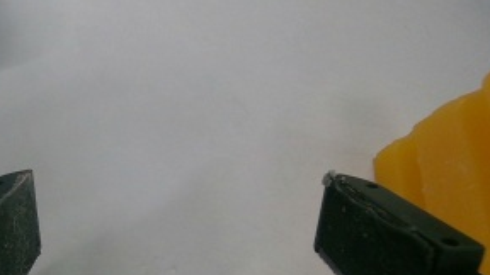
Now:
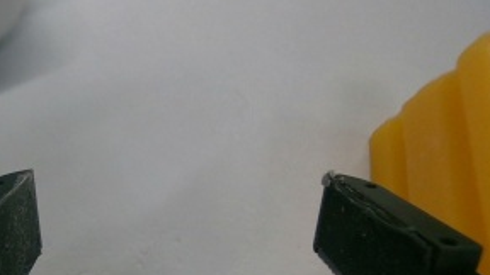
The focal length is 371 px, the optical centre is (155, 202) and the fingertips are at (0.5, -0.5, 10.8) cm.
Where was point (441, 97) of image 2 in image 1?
[463, 119]
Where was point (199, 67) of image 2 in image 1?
[195, 70]
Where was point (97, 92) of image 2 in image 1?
[79, 90]
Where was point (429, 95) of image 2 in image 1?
[448, 117]
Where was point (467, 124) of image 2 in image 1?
out of view
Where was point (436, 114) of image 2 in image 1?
[458, 137]
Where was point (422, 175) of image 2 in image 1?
[444, 203]
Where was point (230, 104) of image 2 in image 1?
[229, 112]
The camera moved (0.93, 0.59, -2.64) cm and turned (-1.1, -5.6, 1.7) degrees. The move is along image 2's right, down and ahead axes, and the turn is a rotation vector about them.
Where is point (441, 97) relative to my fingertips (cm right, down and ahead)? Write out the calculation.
Match in image 1: (463, 119)
Lens distortion: small
Without the rotation = (463, 119) rotated by (1.1, 5.6, -1.7) degrees = (529, 93)
Parallax in x = 529 − 441 = 88 px
Pixels from centre = 529 − 155 = 374 px
Depth = (focal length × move right − pixels from centre × move ahead) ÷ parallax = (371 × 0.93 − 374 × (-2.64)) ÷ 88 = (345.03 − (-987.36)) ÷ 88 = 1332.39 ÷ 88 = 15.1 cm
Right of the camera ≈ 11.8 cm
Down from the camera ≈ -4.3 cm
From the fingertips = (right, down, depth) − fingertips = (11.8, -4.3, 15.1) − (0.5, -0.5, 10.8) = (11.3, -3.8, 4.3) cm
Is that point where the fingertips would close? no
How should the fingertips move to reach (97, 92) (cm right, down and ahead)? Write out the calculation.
Match in image 1: (79, 90)
Lens distortion: small, but the point shifts too little to triangulate reliably
Depth ≈ 19.3 cm
Right of the camera = (x − centre x) × depth ÷ focal length = (97 − 155) × 19.3 ÷ 371 = -3.0 cm
Down from the camera = (y − centre y) × depth ÷ focal length = (92 − 202) × 19.3 ÷ 371 = -5.7 cm
From the fingertips = (right, down, depth) − fingertips = (-3.0, -5.7, 19.3) − (0.5, -0.5, 10.8) = (-3.5, -5.2, 8.5) cm
Is that point where the fingertips would close? no
